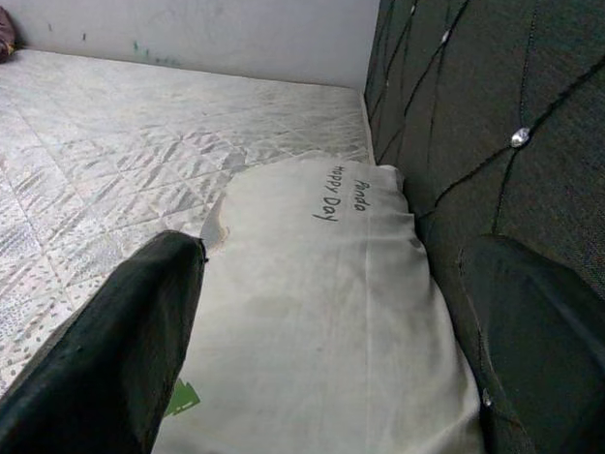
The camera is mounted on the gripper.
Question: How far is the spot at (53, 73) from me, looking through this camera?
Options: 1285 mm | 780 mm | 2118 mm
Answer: 1285 mm

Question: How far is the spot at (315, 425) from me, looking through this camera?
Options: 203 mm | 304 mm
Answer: 304 mm

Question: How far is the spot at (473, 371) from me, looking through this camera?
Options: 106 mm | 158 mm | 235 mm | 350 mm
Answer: 350 mm

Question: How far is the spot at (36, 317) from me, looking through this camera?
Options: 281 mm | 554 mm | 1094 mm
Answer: 554 mm

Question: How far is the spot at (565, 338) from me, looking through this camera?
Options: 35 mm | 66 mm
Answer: 66 mm

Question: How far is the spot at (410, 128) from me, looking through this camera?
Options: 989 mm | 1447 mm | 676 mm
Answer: 676 mm

